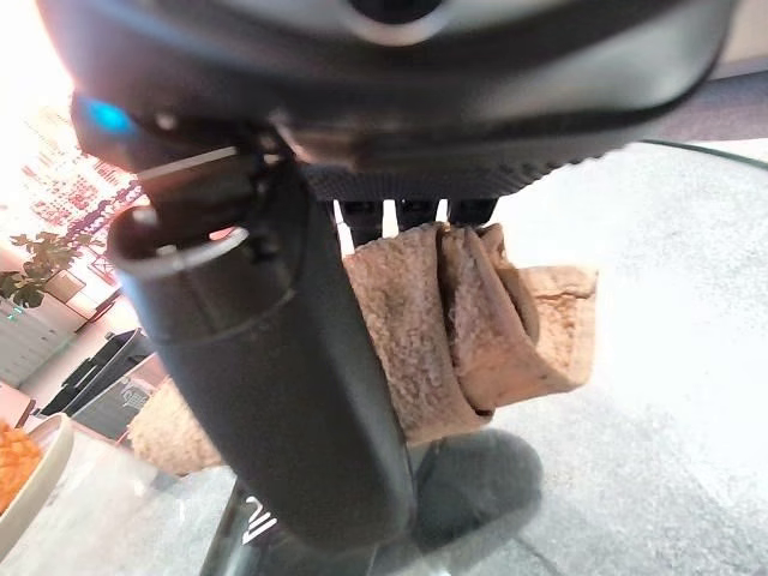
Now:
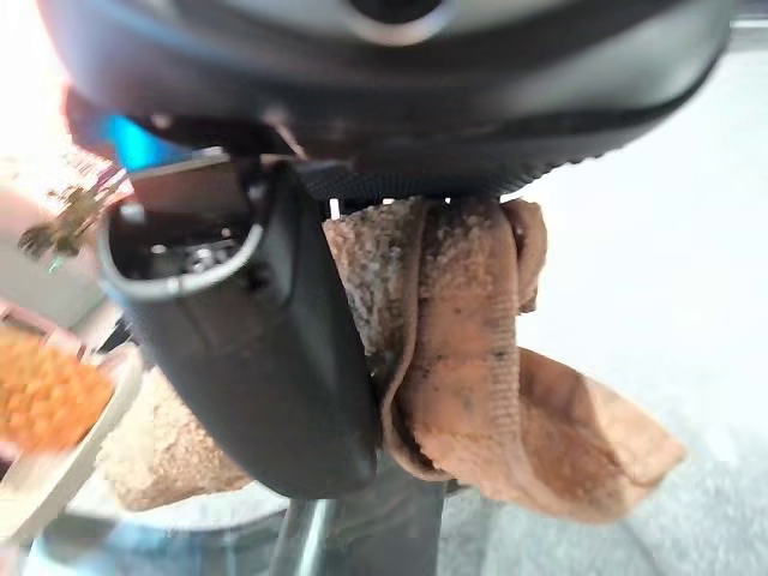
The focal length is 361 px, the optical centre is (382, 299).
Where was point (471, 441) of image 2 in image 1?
moved
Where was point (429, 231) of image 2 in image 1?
moved
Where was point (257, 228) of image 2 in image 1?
moved
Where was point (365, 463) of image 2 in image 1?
moved
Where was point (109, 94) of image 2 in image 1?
on the gripper
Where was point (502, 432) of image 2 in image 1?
moved
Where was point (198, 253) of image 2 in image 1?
moved
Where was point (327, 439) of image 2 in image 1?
moved
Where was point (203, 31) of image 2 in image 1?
on the gripper
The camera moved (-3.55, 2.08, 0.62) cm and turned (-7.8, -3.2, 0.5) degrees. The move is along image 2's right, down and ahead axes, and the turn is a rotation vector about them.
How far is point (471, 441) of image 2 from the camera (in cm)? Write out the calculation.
Same point in image 1: it moved, so can't triangulate
Depth ≈ 7.1 cm
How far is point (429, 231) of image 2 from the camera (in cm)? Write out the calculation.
Same point in image 1: it moved, so can't triangulate
Depth ≈ 7.3 cm
